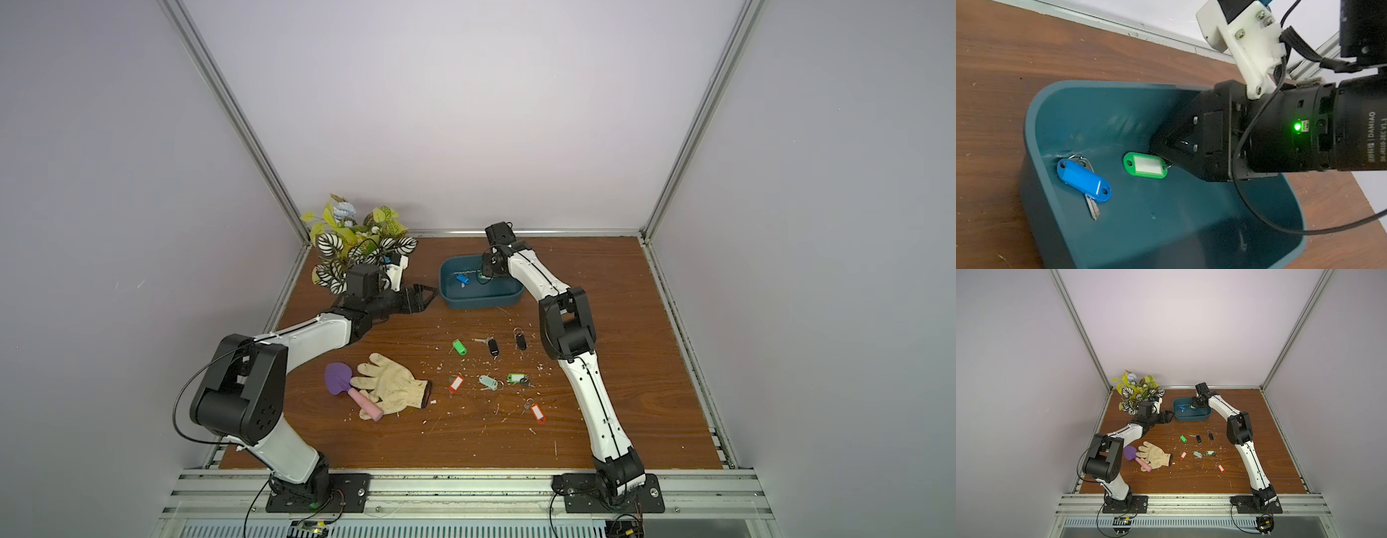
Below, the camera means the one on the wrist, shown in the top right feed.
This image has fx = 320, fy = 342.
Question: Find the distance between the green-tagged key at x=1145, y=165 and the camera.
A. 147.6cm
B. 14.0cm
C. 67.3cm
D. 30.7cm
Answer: D

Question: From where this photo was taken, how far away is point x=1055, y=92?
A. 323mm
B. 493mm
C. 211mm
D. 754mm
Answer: C

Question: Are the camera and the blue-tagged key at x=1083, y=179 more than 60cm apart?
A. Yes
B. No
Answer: B

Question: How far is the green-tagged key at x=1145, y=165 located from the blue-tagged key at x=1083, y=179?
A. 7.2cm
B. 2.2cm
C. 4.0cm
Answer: A

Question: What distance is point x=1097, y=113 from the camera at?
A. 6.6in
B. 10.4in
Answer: B

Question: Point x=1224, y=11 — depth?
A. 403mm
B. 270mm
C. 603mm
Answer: B

